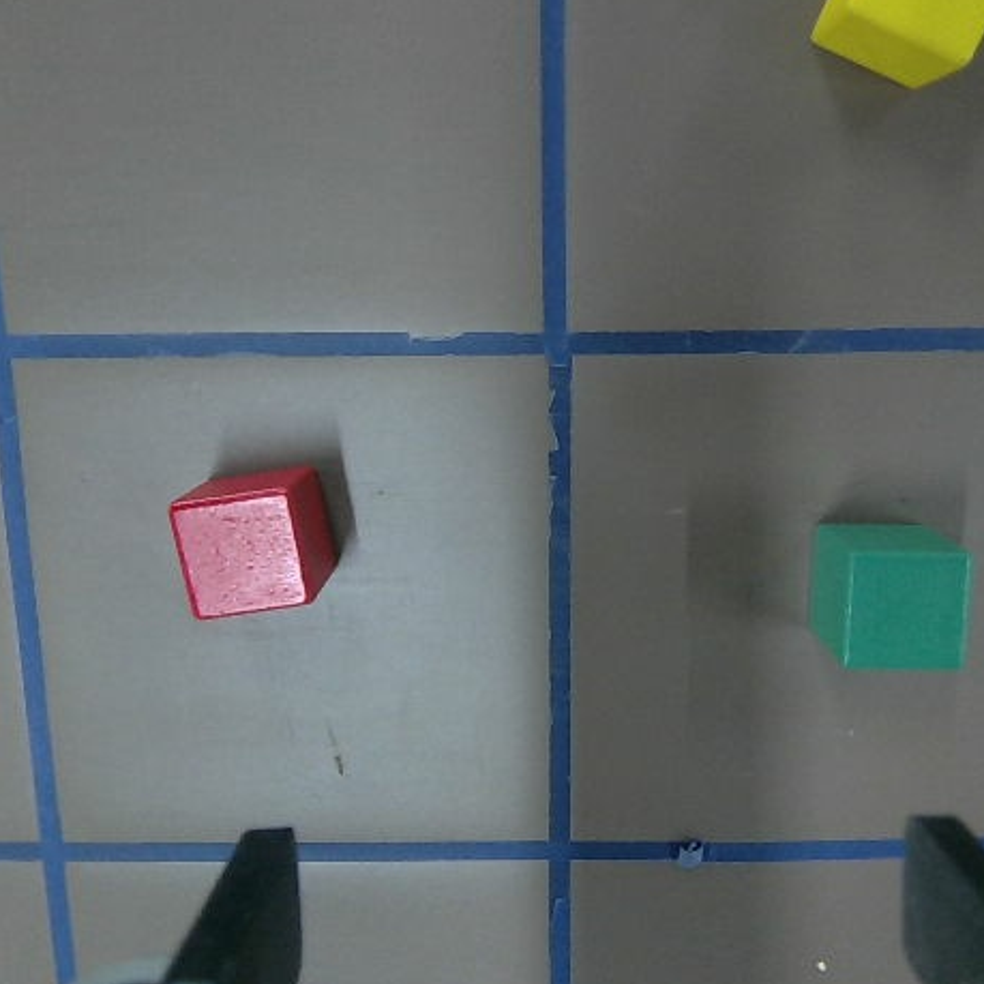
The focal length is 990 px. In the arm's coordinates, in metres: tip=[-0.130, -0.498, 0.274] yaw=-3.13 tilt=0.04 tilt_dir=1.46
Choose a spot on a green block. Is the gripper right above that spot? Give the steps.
Green block: pixel (888, 582)
Spot straight below the gripper: (552, 518)
Gap right in the image ~ 0.132 m
Gap up in the image ~ -0.020 m
Image right, in the arm's axes = (cos(yaw), sin(yaw)) = (cos(-3.13), sin(-3.13)) = (-1.000, -0.012)
Image up, in the arm's axes = (-sin(yaw), cos(yaw)) = (0.012, -1.000)
Move = gap right * image right + gap up * image up = 0.132 * (-1.000, -0.012) + (-0.020) * (0.012, -1.000) = (-0.132, 0.018) m
New position = tip + move = (-0.130, -0.498) + (-0.132, 0.018) = (-0.262, -0.480) m
Length of the move = sqrt((-0.132)**2 + 0.018**2) = 0.133 m
Lined up (within 0.02 m)? 0.133 >= 0.02, so no
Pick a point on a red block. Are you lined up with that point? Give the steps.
Red block: pixel (256, 543)
Spot straight below the gripper: (552, 518)
Gap right in the image ~ -0.116 m
Gap up in the image ~ 0.003 m
Image right, in the arm's axes = (cos(yaw), sin(yaw)) = (cos(-3.13), sin(-3.13)) = (-1.000, -0.012)
Image up, in the arm's axes = (-sin(yaw), cos(yaw)) = (0.012, -1.000)
Move = gap right * image right + gap up * image up = -0.116 * (-1.000, -0.012) + 0.003 * (0.012, -1.000) = (0.116, -0.002) m
New position = tip + move = (-0.130, -0.498) + (0.116, -0.002) = (-0.014, -0.500) m
Length of the move = sqrt(0.116**2 + (-0.002)**2) = 0.116 m
Lined up (within 0.02 m)? 0.116 >= 0.02, so no
